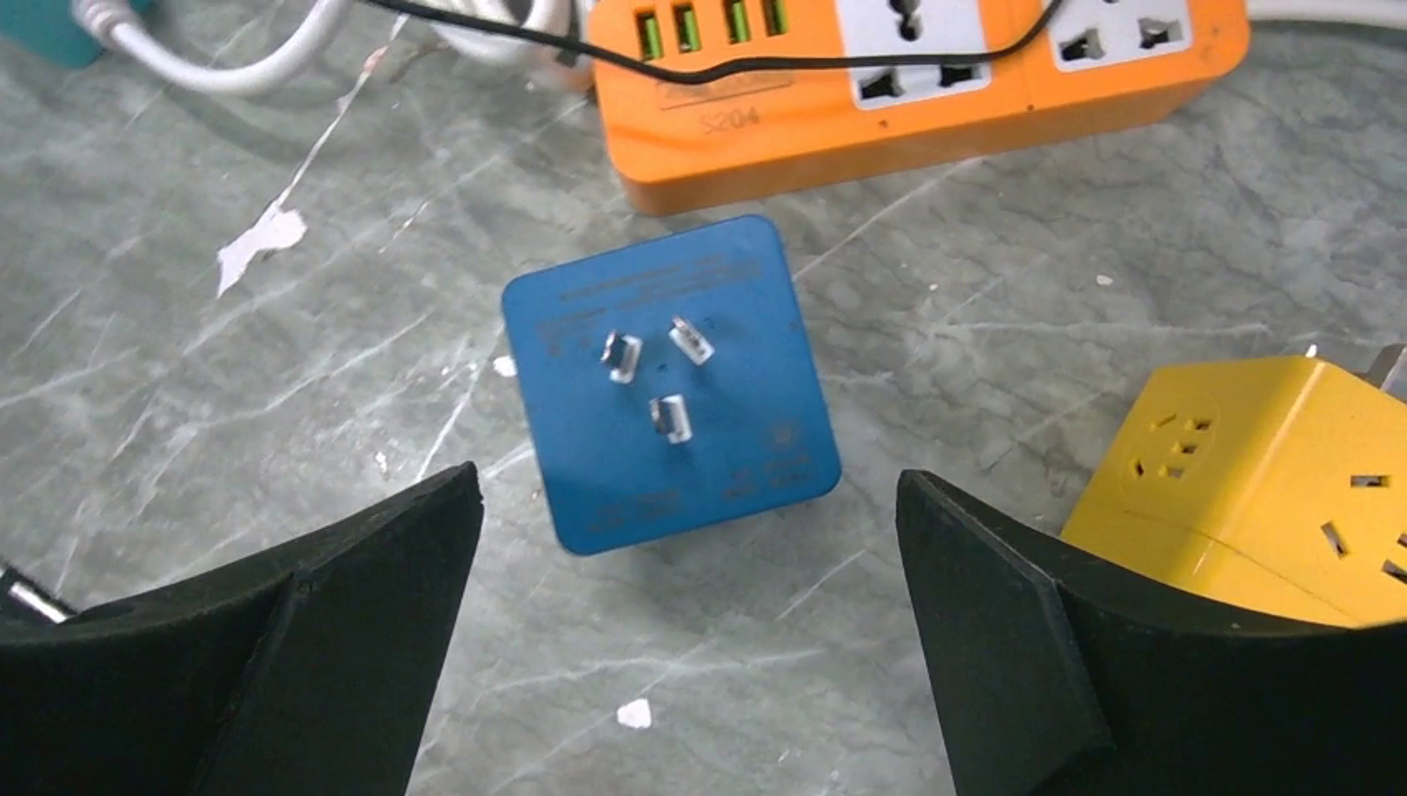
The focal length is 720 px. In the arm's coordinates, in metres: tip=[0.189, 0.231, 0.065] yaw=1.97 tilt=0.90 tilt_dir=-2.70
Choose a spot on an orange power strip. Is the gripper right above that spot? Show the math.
Orange power strip: pixel (764, 133)
Spot straight below the gripper: (688, 484)
Offset right in the image ≈ 0.016 m
Offset up in the image ≈ 0.083 m
Image right, in the arm's axes = (cos(yaw), sin(yaw)) = (cos(1.97), sin(1.97)) = (-0.389, 0.921)
Image up, in the arm's axes = (-sin(yaw), cos(yaw)) = (-0.921, -0.389)
Move = offset right * image right + offset up * image up = 0.016 * (-0.389, 0.921) + 0.083 * (-0.921, -0.389) = (-0.083, -0.018) m
New position = tip + move = (0.189, 0.231) + (-0.083, -0.018) = (0.106, 0.213) m
Distance to move = sqrt((-0.083)^2 + (-0.018)^2) = 0.085 m
Lined up (within 0.02 m)? 0.085 >= 0.02, so no
